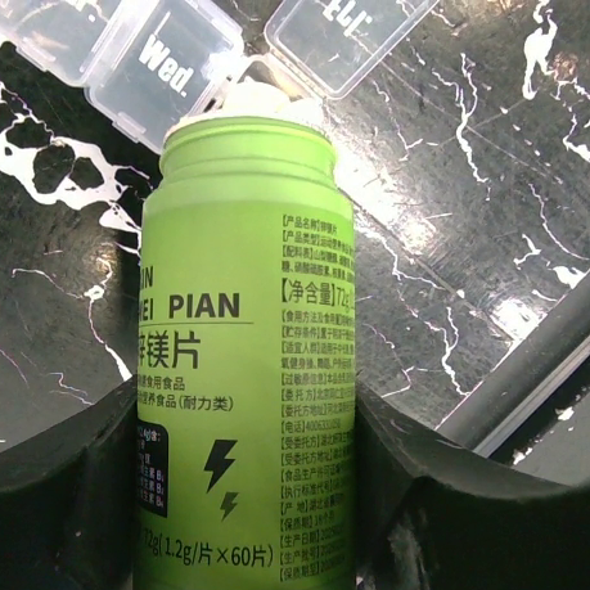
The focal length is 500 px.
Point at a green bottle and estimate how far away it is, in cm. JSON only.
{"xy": [246, 378], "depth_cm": 9.3}
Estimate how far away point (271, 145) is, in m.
0.10
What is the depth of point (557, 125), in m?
0.17
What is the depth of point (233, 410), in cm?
9.3
